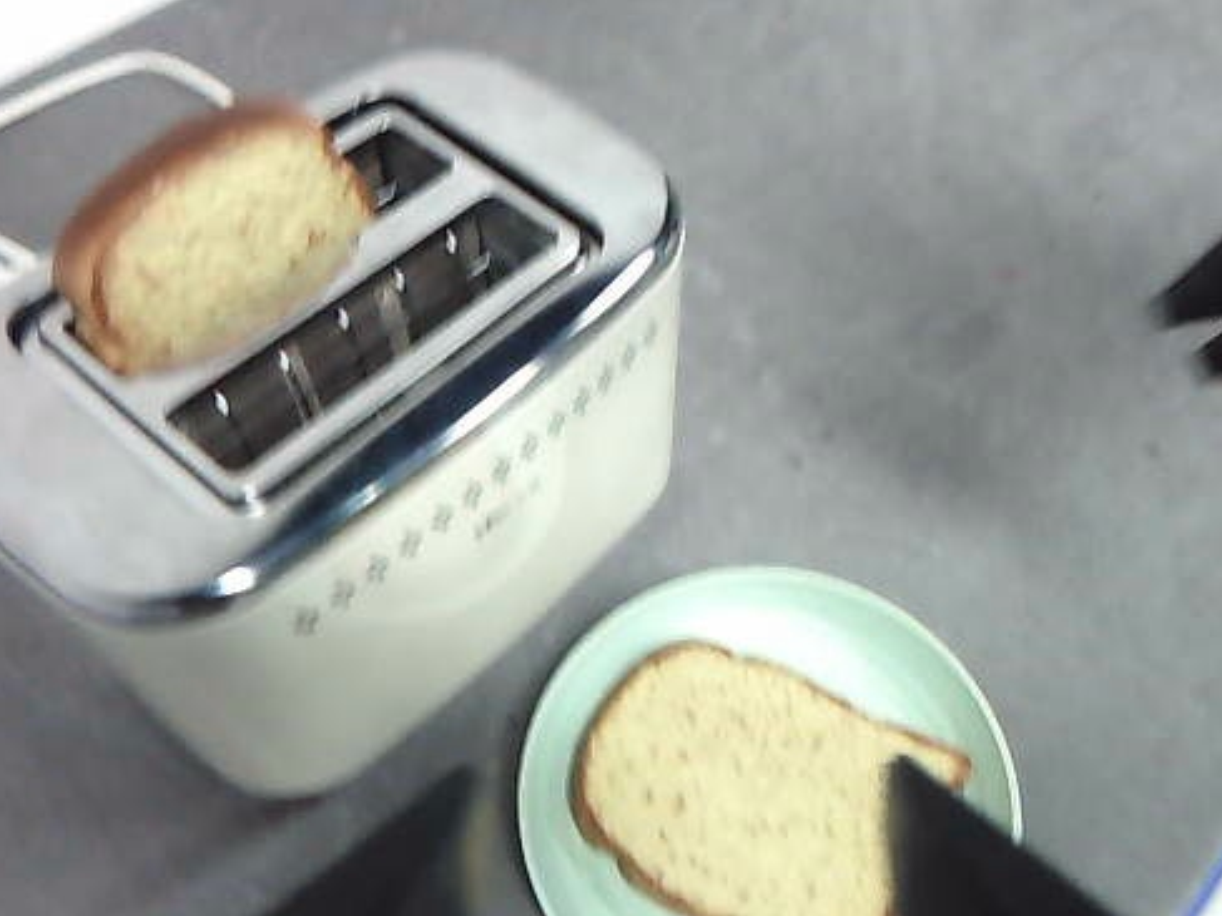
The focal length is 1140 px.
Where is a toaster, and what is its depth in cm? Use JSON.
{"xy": [297, 530], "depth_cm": 33.3}
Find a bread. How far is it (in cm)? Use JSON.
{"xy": [726, 779], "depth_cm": 46.6}
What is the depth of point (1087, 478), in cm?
57.9
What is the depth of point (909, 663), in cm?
51.6
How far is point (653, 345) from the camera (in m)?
0.431
